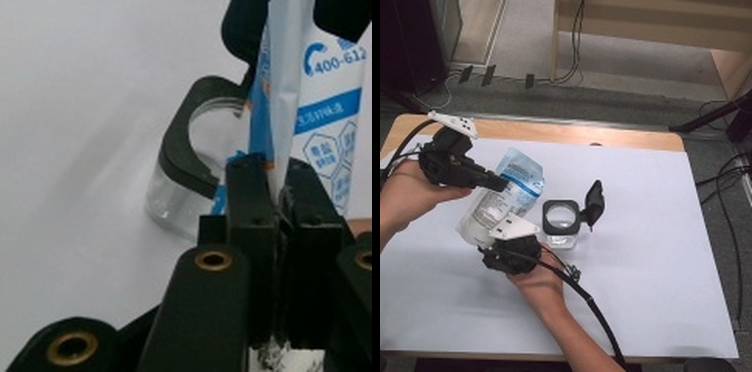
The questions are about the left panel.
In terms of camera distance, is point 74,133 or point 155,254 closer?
point 155,254

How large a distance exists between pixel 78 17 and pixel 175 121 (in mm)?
188

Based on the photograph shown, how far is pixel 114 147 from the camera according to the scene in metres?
0.33

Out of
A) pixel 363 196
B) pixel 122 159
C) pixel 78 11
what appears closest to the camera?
pixel 122 159

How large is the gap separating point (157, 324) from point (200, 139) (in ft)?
0.65

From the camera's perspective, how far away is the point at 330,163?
12.9cm

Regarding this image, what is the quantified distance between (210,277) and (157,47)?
1.112 ft

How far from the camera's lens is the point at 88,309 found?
0.27 metres

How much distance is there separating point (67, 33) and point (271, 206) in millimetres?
327

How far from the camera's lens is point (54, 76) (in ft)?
1.13

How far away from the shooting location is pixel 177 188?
0.26 metres

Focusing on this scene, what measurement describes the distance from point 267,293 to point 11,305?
220mm

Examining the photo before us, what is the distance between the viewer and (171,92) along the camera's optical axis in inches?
14.22

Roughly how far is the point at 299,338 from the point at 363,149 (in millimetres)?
325

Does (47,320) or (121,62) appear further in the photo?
(121,62)

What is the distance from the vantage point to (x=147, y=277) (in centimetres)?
28.6

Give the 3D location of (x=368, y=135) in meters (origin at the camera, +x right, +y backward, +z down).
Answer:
(0.165, -0.384, -0.046)

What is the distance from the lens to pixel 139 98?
0.35 m

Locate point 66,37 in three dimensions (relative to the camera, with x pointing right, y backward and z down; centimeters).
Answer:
(-9.6, -36.5, -12.0)

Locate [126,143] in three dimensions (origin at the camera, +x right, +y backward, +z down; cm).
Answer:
(-4.3, -33.0, -3.1)

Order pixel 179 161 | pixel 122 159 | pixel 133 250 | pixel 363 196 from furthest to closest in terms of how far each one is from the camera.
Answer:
pixel 363 196, pixel 122 159, pixel 133 250, pixel 179 161

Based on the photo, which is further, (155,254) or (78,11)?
(78,11)

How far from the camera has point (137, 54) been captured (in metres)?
0.37
